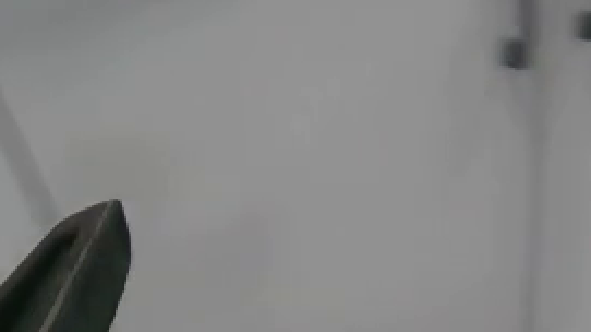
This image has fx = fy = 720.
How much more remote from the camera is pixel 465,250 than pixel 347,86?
About 14.0 centimetres
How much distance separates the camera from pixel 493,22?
About 53.9 centimetres
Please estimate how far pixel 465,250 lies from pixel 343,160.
About 18.4 centimetres
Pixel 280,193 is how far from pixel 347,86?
About 8.8 centimetres
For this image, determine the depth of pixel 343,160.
About 52.4 centimetres
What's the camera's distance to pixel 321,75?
About 48.4 centimetres
